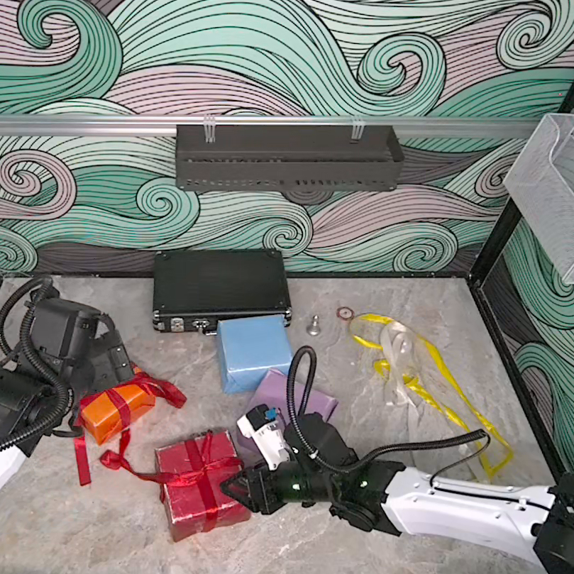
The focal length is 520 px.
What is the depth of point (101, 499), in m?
0.890
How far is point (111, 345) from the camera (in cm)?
67.1
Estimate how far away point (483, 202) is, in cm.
113.4
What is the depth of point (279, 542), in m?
0.844
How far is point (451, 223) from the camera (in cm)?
117.9
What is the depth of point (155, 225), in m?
1.170
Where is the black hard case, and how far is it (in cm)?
(206, 289), 116.1 cm
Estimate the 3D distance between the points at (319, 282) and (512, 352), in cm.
45.1
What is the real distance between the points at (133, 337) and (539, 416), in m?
0.856
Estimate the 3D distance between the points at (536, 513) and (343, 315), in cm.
71.4
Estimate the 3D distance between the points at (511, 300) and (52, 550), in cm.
107.0
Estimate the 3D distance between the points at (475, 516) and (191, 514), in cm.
42.2
